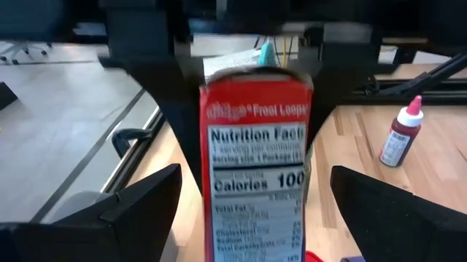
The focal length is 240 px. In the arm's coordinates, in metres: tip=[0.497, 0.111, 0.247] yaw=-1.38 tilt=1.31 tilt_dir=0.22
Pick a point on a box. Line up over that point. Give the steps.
Box: pixel (255, 167)
Going straight down, the gripper lands at: (257, 174)
Gap right in the image ≈ 0.000 m
Gap up in the image ≈ -0.016 m (measured in the arm's xy plane; from this camera angle, the point appears above the landing spot)
Image right, in the arm's axes = (cos(yaw), sin(yaw)) = (cos(-1.38), sin(-1.38)) = (0.190, -0.982)
Image up, in the arm's axes = (-sin(yaw), cos(yaw)) = (0.982, 0.190)
Move = gap right × image right + gap up × image up = 0.000 × (0.190, -0.982) + (-0.016) × (0.982, 0.190) = (-0.016, -0.003) m
Goal = tip + move = (0.497, 0.111) + (-0.016, -0.003) = (0.481, 0.108) m
Distance to move = √((-0.016)² + (-0.003)²) = 0.016 m
Lined up before the move (within 0.02 m)? 0.016 < 0.02, so yes
